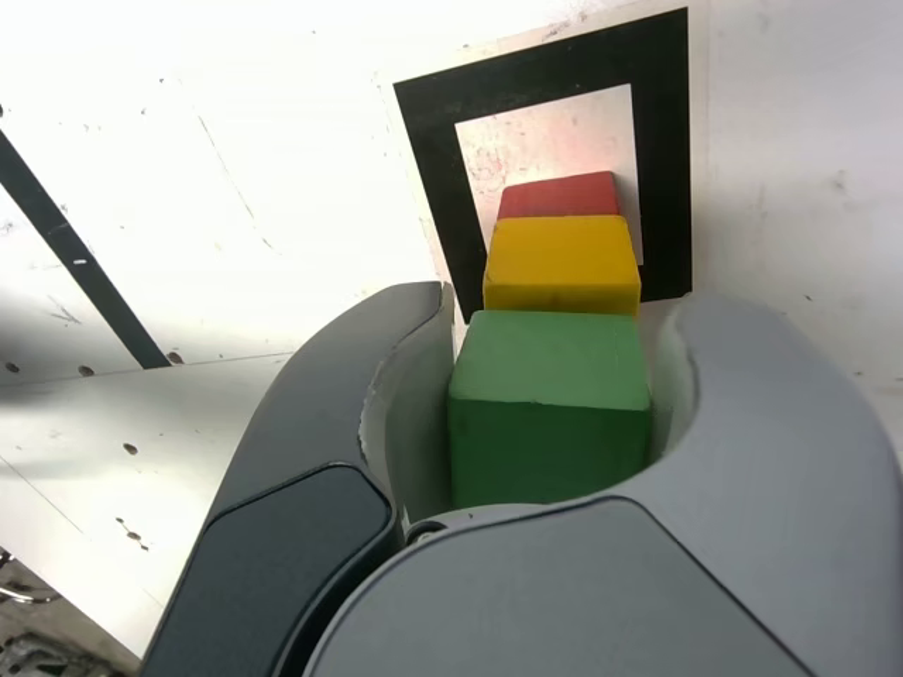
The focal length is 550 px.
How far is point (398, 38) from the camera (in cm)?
18.5
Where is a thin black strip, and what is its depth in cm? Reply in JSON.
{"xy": [23, 186], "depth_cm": 24.6}
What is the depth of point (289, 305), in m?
0.264
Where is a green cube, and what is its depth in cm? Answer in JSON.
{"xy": [546, 388], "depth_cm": 11.2}
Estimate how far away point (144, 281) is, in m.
0.269
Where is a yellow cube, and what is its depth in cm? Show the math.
Pixel: (559, 264)
Opposite edges: (488, 260), (635, 266)
Size in pixels = √((635 - 488)² + (266 - 260)²) = 147 px
Physical size ≈ 3.9 cm
Distance = focal length · physical size / size in pixels = 550 · 3.9 / 147 = 14.6 cm
